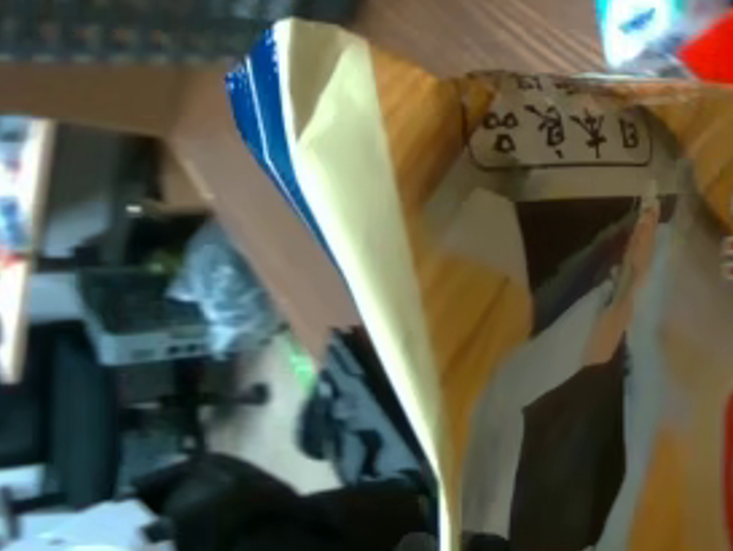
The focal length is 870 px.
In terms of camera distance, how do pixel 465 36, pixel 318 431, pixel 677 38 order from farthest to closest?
pixel 318 431 > pixel 465 36 > pixel 677 38

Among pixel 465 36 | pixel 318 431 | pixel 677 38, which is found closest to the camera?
pixel 677 38

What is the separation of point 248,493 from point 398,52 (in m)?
0.279

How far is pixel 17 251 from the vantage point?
2.003 meters

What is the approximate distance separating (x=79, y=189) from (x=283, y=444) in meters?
0.904

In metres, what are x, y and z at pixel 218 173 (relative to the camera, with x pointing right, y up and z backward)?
(-0.126, 0.090, -0.776)

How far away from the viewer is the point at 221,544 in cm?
36.4

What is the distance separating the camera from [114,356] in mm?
2397

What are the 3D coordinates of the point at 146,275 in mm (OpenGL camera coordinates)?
(-629, 2, -2602)

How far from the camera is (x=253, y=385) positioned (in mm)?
2556

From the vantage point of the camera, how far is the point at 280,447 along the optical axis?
2.424 m

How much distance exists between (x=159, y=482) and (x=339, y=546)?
0.087m

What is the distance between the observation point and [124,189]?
256.8cm

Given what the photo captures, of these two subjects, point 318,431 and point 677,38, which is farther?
point 318,431

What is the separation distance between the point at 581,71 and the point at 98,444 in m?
2.262

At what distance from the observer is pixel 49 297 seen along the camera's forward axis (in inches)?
99.00

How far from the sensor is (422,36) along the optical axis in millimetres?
502

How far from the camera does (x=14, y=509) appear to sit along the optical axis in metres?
2.598

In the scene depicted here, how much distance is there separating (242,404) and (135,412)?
0.300 meters

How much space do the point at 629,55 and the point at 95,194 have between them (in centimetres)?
237.3

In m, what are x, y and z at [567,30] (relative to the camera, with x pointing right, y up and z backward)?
(0.096, 0.115, -0.401)
